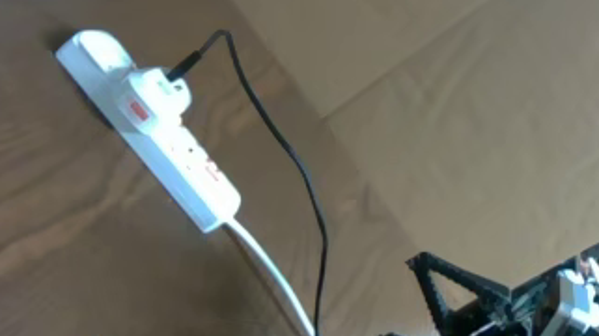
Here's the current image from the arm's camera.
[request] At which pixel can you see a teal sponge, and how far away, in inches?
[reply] Not in view.
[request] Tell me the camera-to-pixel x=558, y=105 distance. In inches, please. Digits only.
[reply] 33.8
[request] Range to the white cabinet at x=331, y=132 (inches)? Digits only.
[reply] Not in view.
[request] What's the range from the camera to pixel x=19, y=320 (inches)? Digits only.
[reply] 15.3
